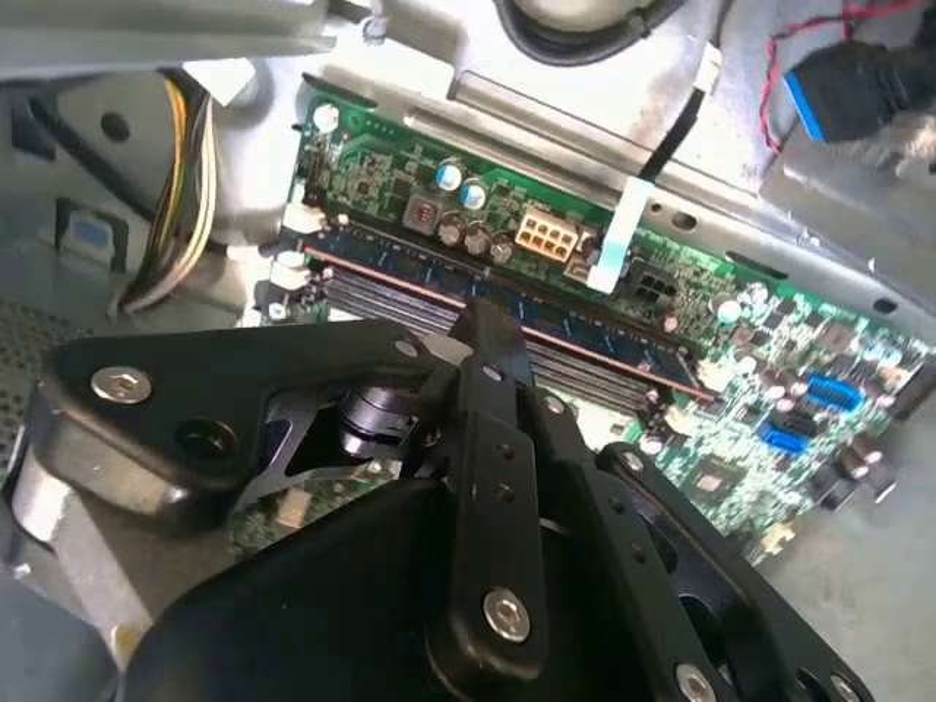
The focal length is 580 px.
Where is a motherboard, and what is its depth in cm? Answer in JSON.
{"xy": [758, 391], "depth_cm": 22.2}
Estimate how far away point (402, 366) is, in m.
0.107
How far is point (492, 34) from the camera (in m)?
0.182
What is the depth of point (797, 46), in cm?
17.5
